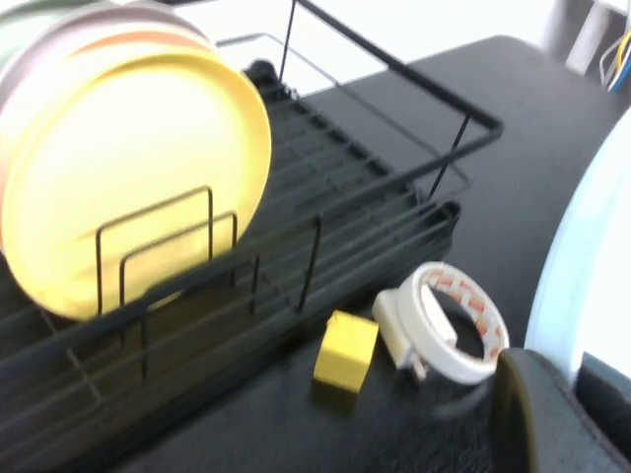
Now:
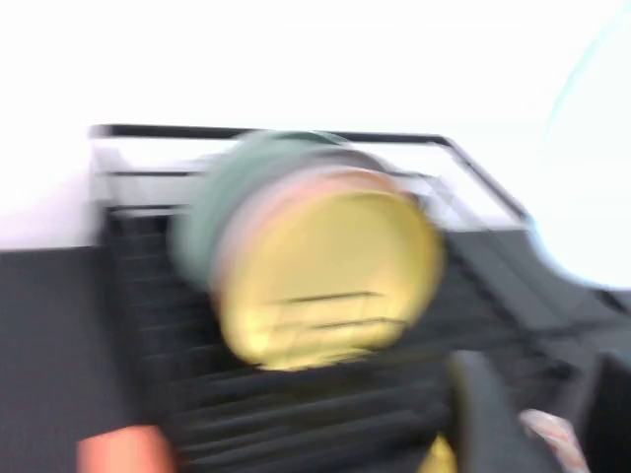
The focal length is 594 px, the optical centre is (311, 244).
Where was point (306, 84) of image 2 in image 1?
out of view
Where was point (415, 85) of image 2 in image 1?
out of view
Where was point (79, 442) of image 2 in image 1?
out of view
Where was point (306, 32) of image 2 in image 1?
out of view
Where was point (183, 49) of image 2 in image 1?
out of view
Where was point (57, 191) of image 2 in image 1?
out of view
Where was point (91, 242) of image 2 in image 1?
out of view
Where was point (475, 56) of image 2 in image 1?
out of view
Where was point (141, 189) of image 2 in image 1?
out of view
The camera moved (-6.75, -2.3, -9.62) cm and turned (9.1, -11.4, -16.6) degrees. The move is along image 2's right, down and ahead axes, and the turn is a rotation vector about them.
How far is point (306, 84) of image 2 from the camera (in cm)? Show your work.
In image 1: out of view, so can't triangulate
Estimated depth ≈ 62.2 cm
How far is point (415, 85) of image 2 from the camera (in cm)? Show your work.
In image 1: out of view, so can't triangulate
Estimated depth ≈ 67.1 cm
